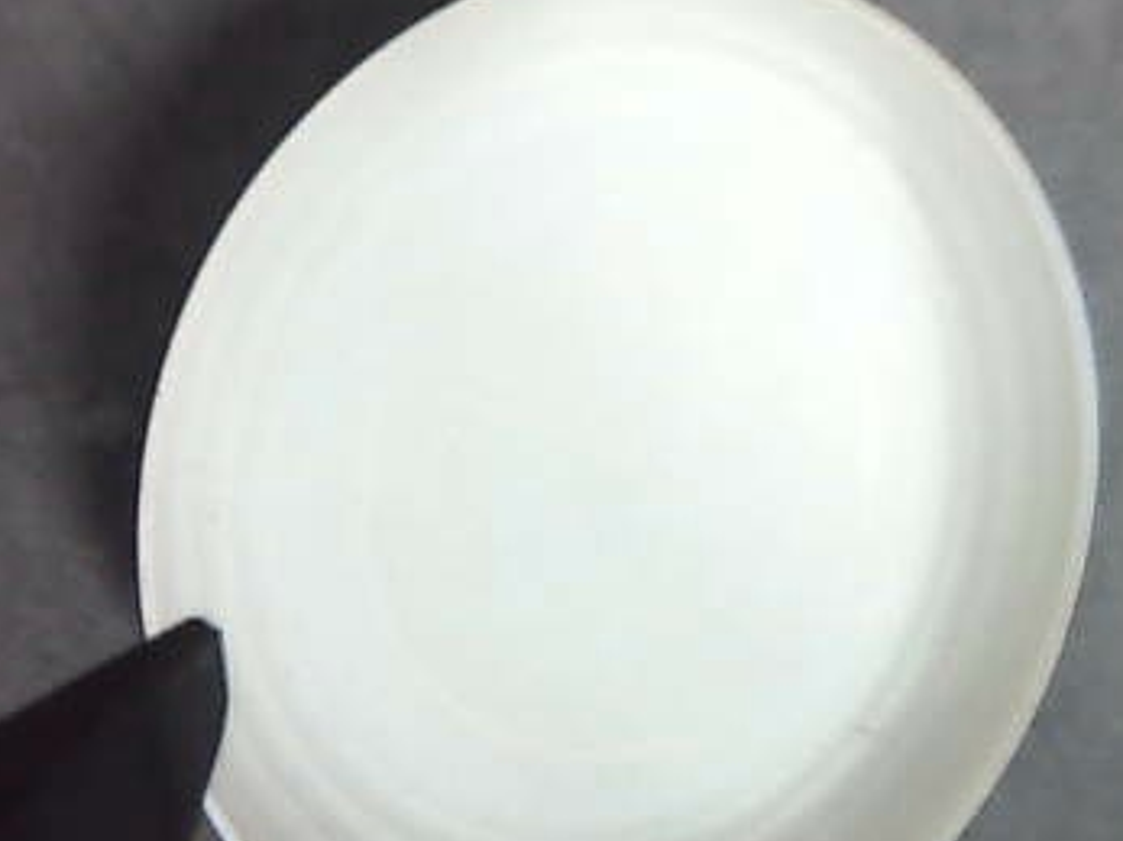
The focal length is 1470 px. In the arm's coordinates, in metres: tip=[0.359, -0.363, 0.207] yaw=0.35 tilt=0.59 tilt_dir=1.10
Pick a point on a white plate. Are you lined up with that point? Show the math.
White plate: pixel (626, 460)
Where the gripper would land: (387, 487)
Gap right in the image ≈ 0.049 m
Gap up in the image ≈ 0.002 m
Image right, in the arm's axes = (cos(yaw), sin(yaw)) = (cos(0.35), sin(0.35)) = (0.939, 0.343)
Image up, in the arm's axes = (-sin(yaw), cos(yaw)) = (-0.343, 0.939)
Move = gap right × image right + gap up × image up = 0.049 × (0.939, 0.343) + 0.002 × (-0.343, 0.939) = (0.045, 0.019) m
Goal = tip + move = (0.359, -0.363) + (0.045, 0.019) = (0.404, -0.344) m
Distance to move = √(0.045² + 0.019²) = 0.049 m
Lined up (within 0.02 m)? 0.049 ≥ 0.02, so no
